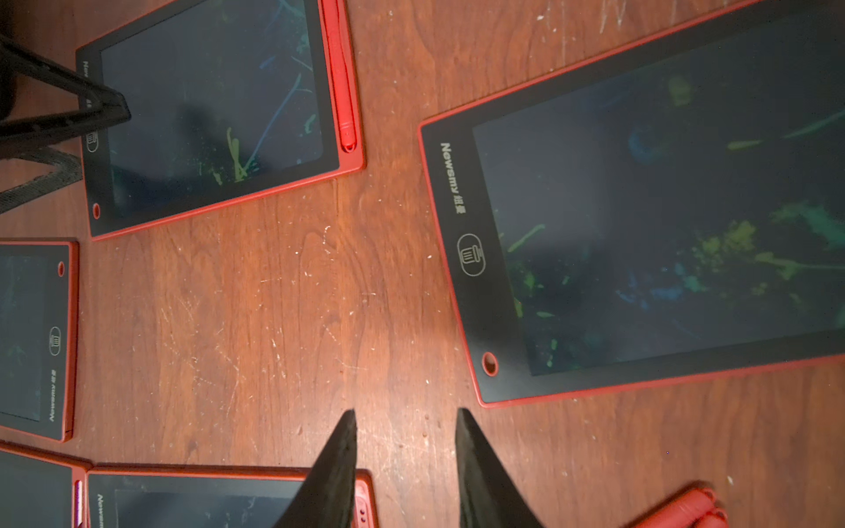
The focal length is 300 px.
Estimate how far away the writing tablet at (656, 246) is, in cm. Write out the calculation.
Physical size ≈ 14.6 cm
Endpoints: (628, 45), (676, 380)
Apparent size = √((676 - 628)² + (380 - 45)²) = 338 px
Depth = focal length · physical size / apparent size = 300 · 14.6 / 338 = 13.0 cm
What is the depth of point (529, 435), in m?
0.146
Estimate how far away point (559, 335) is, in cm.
14.3
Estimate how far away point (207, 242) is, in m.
0.193
